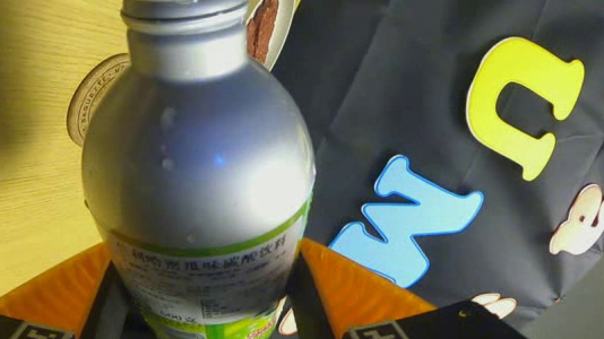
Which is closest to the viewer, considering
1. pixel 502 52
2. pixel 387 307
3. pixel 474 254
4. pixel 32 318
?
pixel 32 318

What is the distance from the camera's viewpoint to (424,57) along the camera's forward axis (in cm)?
70.8

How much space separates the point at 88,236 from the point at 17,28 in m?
0.355

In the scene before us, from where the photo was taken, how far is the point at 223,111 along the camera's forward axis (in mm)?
77

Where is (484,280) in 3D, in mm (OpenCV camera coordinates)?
(499, 361, 862)

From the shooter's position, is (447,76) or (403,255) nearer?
(447,76)

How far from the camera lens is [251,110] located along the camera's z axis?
81mm

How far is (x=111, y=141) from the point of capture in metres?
0.076

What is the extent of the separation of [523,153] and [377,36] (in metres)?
0.463

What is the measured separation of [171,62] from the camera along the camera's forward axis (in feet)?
0.232

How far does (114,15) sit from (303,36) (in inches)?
20.14

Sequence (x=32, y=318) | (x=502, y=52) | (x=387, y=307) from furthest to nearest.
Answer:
(x=502, y=52)
(x=387, y=307)
(x=32, y=318)

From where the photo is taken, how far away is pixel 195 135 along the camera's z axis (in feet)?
0.244

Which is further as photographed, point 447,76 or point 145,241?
point 447,76

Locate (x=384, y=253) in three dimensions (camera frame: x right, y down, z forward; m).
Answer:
(0.198, 0.231, 0.843)

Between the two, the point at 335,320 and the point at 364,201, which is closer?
the point at 335,320

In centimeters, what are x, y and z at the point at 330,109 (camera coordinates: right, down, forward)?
(6.1, -13.8, 74.8)

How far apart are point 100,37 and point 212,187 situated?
255 millimetres

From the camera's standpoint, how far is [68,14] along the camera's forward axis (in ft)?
0.663

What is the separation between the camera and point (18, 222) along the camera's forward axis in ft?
0.937

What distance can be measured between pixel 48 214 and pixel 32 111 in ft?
0.519

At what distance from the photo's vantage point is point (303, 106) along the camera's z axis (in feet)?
2.457

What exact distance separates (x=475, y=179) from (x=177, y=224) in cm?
81.8
